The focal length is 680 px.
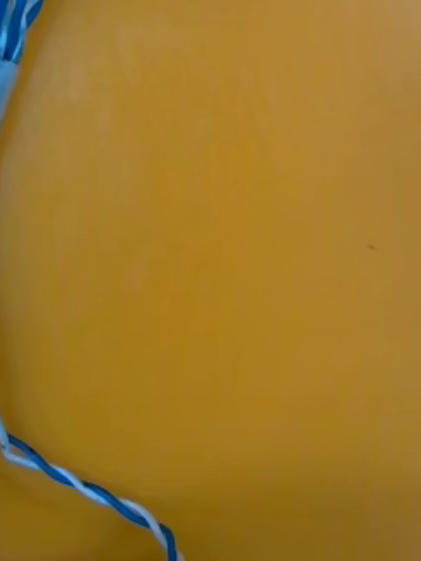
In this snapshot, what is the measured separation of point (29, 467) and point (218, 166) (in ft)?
0.175

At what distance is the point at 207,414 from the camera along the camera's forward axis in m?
0.101

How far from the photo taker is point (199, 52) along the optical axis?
89 millimetres

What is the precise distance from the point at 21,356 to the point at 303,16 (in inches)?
2.42

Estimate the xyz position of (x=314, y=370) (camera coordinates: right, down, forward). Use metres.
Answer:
(0.015, 0.013, 0.100)

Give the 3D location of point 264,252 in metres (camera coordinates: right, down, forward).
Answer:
(0.007, -0.004, 0.095)

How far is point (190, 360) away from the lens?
9.9cm

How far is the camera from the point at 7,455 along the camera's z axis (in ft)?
0.329

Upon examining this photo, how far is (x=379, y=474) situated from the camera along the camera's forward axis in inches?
4.07

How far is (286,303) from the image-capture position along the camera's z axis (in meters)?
0.097

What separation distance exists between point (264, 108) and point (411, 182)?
0.022 m

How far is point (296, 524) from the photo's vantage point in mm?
105

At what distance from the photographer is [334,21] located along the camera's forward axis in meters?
0.089

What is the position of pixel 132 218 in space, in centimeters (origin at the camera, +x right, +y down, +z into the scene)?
(-1.1, -0.9, 9.4)

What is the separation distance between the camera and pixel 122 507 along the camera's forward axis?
0.340 ft

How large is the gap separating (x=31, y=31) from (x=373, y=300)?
0.060m

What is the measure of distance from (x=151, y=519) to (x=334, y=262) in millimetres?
48
